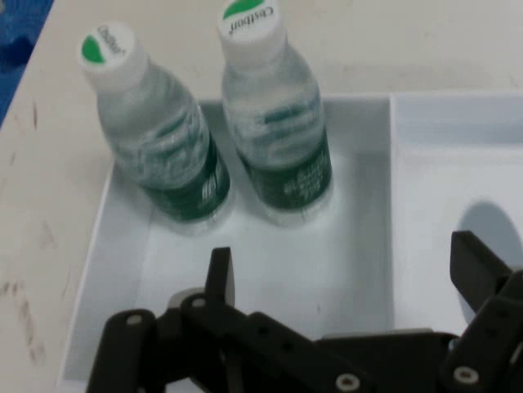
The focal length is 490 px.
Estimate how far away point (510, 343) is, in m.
0.100
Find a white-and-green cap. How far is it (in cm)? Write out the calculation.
Position in the image: (113, 59)
Opposite edges: (93, 28), (129, 86)
Size in the image = √((129 − 93)² + (86 − 28)²) = 68 px
Actual size ≈ 3.5 cm
Distance = focal length × actual size ÷ size in the image = 490 × 3.5 ÷ 68 = 25.2 cm
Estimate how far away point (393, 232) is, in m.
0.308
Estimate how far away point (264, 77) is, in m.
0.257
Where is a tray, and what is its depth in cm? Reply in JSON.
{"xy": [427, 165], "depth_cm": 37.0}
